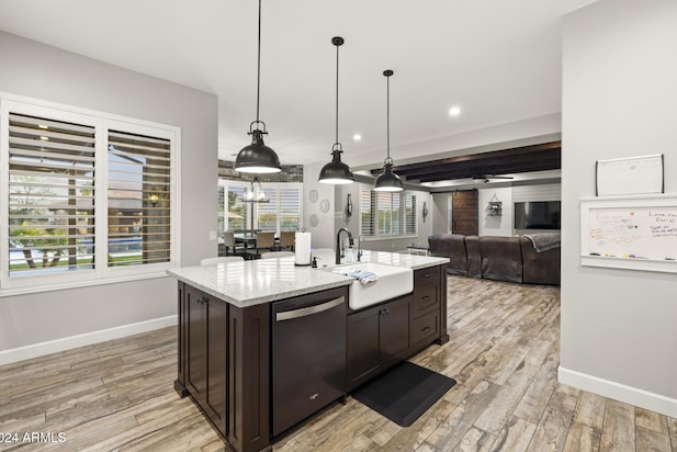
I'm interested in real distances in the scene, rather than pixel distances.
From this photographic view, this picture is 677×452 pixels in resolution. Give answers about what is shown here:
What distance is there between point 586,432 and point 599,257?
3.81 feet

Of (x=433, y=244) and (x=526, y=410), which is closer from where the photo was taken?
(x=526, y=410)

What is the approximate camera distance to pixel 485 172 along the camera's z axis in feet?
27.7

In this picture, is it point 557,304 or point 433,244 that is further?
point 433,244

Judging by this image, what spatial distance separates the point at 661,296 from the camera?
2.00 meters

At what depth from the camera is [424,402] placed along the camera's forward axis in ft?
7.11

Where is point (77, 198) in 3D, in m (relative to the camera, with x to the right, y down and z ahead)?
(-2.55, -0.27, 2.95)

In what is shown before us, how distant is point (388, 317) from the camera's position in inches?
98.2

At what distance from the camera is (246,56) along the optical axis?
2991 millimetres

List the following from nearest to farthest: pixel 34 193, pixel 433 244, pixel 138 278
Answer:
pixel 34 193, pixel 138 278, pixel 433 244

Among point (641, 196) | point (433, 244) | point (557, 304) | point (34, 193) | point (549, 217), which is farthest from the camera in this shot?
point (549, 217)

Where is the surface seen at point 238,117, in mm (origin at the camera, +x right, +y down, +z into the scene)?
(-1592, -1724, 4810)

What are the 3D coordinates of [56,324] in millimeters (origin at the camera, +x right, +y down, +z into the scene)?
(-2723, 948, 2926)

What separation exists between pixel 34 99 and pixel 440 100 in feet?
14.3

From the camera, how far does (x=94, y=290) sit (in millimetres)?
3112

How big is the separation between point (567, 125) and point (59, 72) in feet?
14.8

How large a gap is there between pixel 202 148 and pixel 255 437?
3301 mm

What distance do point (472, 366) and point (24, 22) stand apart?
480 cm

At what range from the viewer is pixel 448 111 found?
4.42 metres

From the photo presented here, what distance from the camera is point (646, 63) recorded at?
2021mm

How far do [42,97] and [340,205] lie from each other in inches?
242

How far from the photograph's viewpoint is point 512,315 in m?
4.11
